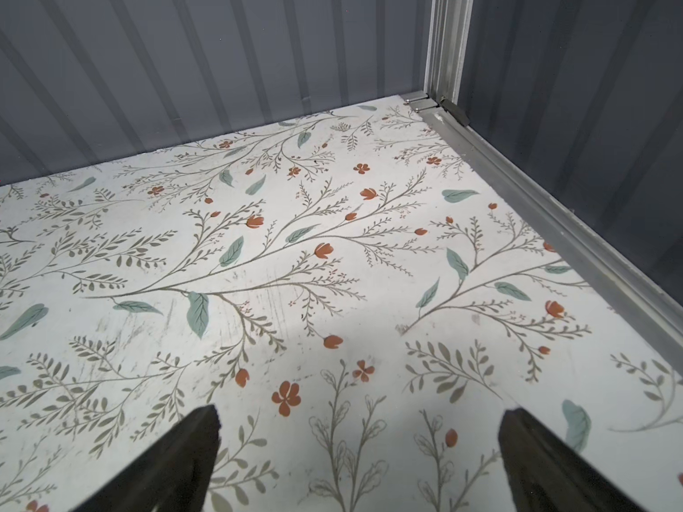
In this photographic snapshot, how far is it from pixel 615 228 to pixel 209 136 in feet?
1.56

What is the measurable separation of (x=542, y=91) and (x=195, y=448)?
37.7 cm

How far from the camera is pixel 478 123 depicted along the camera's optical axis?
393 mm

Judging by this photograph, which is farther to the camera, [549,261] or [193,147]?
[193,147]

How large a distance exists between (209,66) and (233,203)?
187 millimetres

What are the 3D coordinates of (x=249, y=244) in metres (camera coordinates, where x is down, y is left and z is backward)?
(-0.009, 0.076, -0.256)

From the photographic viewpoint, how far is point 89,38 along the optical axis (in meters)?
0.33

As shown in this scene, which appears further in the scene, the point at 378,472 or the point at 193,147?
the point at 193,147

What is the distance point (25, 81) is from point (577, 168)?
1.873 ft

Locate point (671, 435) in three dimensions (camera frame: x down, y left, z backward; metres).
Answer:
(0.084, -0.166, -0.140)

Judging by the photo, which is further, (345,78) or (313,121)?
(345,78)

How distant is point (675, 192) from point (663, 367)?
0.13m

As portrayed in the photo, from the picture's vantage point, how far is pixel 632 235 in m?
0.24

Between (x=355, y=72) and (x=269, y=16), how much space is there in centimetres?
12.1

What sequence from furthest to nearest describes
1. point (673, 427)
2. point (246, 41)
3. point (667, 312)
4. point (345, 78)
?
point (345, 78) → point (246, 41) → point (667, 312) → point (673, 427)

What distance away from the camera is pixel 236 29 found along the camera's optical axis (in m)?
0.35

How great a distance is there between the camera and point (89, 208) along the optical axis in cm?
31.1

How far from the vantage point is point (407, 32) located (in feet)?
1.28

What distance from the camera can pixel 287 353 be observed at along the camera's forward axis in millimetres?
191

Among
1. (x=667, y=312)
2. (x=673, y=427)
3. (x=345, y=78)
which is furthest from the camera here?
(x=345, y=78)

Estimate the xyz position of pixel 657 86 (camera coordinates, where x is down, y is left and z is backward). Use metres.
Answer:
(-0.112, -0.225, -0.196)

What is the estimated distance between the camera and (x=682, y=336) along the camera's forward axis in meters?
0.19

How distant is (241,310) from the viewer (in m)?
0.21
